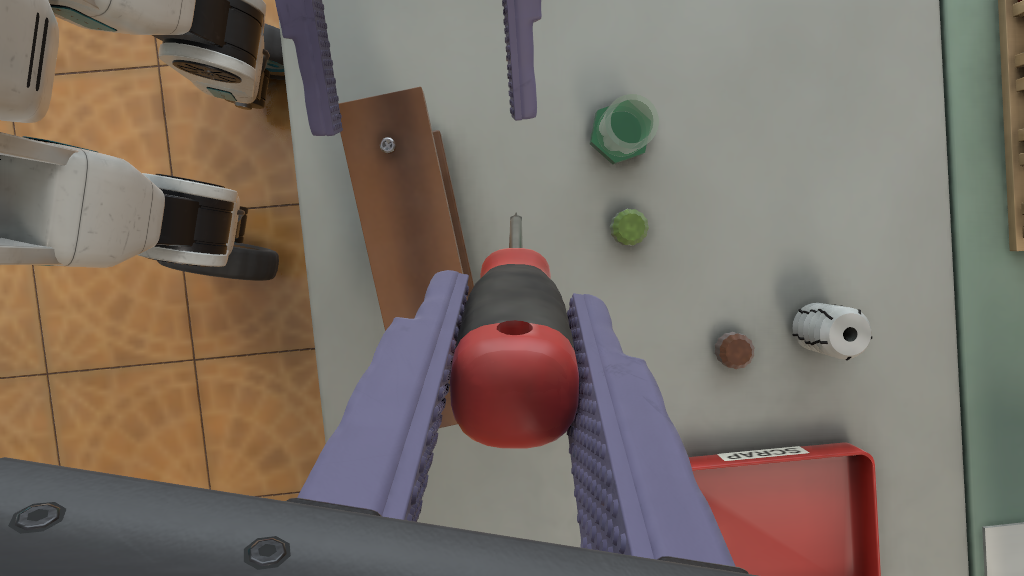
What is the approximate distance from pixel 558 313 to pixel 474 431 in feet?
0.132

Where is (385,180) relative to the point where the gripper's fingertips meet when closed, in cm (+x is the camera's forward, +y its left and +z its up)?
(16.3, 7.5, 7.3)

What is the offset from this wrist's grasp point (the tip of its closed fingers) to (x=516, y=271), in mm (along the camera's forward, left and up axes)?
(-7, -1, 15)

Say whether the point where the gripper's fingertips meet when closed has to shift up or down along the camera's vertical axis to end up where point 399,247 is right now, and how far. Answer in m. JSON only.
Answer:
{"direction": "up", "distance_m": 0.033}

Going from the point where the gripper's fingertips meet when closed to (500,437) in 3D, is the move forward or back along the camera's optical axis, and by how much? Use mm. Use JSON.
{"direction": "back", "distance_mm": 57}

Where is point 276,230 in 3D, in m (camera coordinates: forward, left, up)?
(1.300, 0.484, 0.118)

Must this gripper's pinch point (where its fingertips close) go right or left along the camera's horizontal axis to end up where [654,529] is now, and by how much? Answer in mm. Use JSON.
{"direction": "right", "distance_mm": 21}

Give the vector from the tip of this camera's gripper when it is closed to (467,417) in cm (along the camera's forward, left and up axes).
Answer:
(-5.6, 1.2, -2.2)

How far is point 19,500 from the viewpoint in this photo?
68mm

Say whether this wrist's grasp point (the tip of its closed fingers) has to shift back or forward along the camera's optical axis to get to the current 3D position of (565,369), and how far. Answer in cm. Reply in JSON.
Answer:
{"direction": "back", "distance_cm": 5.9}

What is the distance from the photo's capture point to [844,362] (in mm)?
534

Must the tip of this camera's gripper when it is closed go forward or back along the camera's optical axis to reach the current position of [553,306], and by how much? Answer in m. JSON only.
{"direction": "back", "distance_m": 0.033}

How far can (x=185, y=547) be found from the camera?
2.61 inches

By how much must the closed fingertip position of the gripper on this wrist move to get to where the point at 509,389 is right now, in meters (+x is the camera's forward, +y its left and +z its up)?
(-0.062, 0.001, -0.014)

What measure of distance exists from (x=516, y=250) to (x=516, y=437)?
95 mm

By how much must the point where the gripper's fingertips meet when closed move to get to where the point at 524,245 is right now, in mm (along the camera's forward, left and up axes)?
(312, -9, 44)

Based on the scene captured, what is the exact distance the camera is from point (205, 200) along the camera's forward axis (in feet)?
2.716

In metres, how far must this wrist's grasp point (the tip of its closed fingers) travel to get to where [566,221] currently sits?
0.321

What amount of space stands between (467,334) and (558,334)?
0.075 ft

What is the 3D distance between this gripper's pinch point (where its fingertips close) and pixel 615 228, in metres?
0.313
